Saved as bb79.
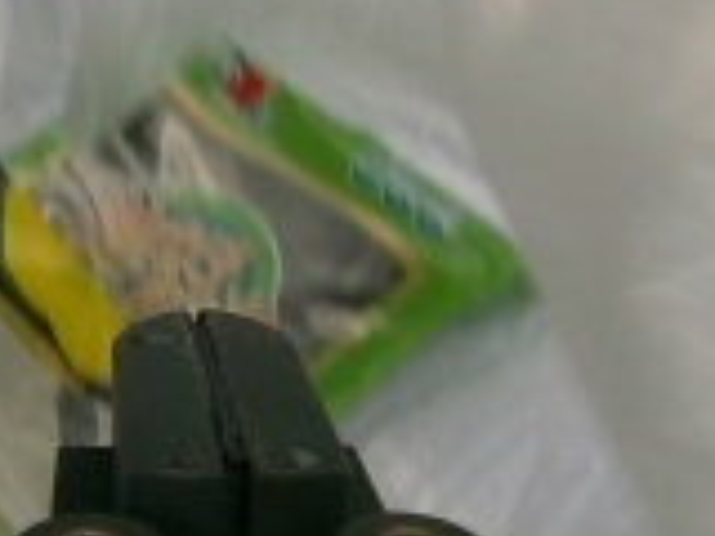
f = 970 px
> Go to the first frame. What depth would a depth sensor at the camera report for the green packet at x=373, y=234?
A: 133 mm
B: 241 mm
B
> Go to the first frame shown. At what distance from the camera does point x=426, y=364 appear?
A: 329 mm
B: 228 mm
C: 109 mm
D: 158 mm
B
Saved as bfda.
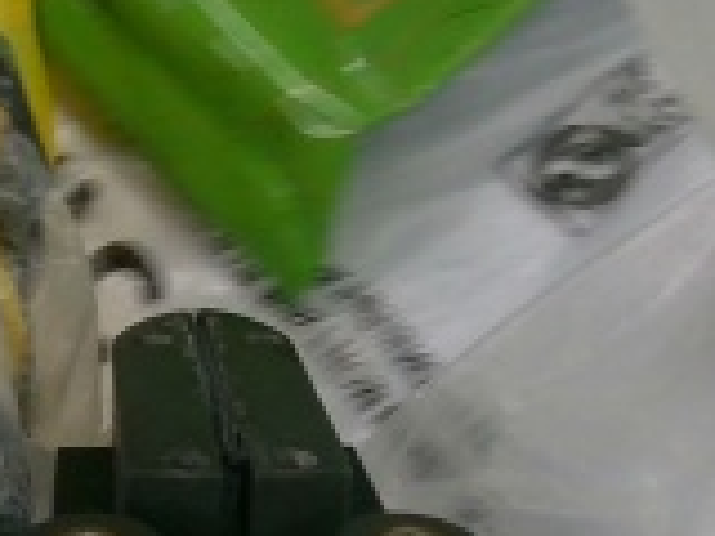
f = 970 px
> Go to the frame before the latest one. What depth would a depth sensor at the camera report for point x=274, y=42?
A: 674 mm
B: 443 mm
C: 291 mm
C
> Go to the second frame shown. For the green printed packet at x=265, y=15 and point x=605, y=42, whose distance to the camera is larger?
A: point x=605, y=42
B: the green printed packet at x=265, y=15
A
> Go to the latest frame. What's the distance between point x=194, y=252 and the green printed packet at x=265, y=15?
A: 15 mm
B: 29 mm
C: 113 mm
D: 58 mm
B
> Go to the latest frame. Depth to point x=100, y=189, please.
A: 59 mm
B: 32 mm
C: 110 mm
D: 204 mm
C
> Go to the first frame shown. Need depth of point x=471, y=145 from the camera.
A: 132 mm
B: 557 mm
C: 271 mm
C
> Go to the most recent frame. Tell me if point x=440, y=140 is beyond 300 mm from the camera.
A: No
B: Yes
A
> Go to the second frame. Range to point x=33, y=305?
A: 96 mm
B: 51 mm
A
